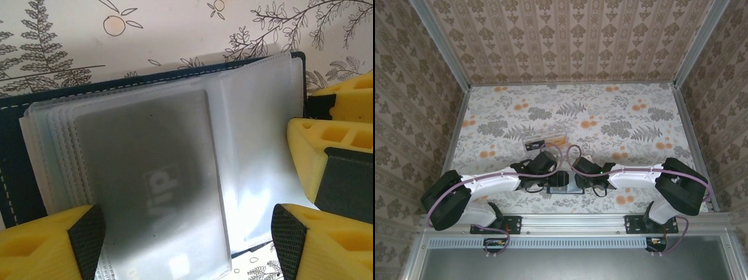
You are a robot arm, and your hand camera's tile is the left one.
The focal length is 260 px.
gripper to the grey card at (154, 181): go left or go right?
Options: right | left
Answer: left
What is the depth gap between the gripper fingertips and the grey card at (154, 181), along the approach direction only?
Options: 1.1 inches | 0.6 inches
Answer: 0.6 inches
